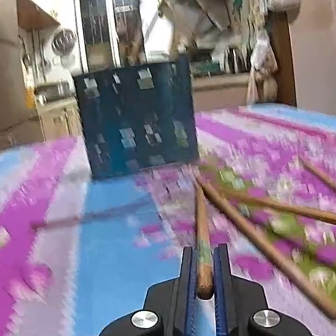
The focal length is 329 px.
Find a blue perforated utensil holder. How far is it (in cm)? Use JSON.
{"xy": [136, 120], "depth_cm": 39.0}
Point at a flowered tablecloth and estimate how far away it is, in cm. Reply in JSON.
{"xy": [2, 263], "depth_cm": 22.4}
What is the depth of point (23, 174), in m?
0.487
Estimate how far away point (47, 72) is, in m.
3.241
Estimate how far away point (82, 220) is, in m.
0.294
